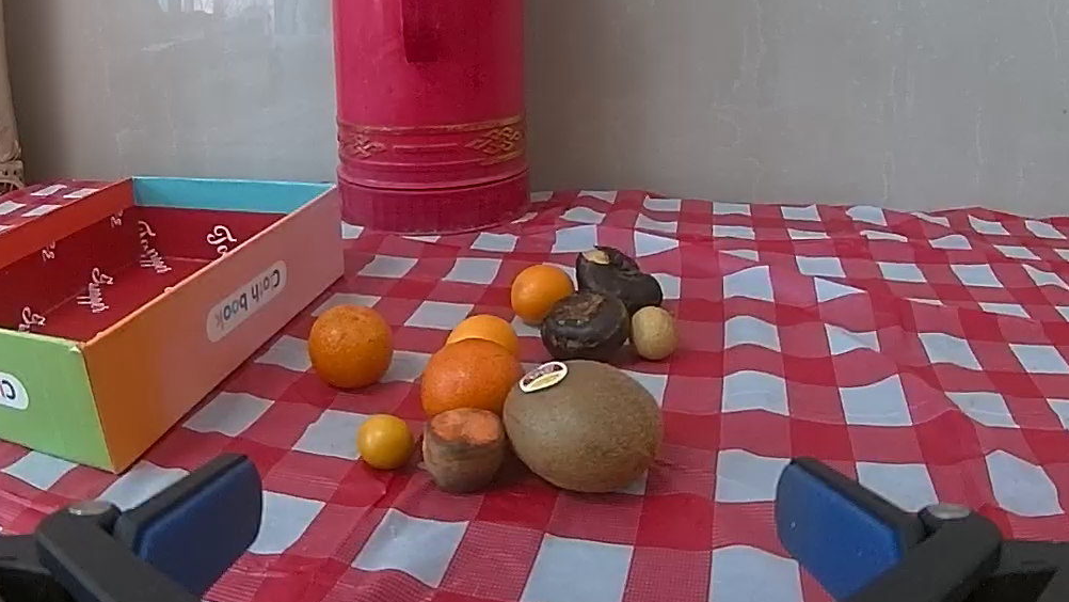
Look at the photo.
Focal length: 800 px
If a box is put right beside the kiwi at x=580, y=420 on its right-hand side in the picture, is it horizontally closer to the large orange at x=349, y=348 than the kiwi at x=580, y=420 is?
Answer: no
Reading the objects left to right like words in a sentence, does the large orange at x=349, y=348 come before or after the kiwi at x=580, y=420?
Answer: before
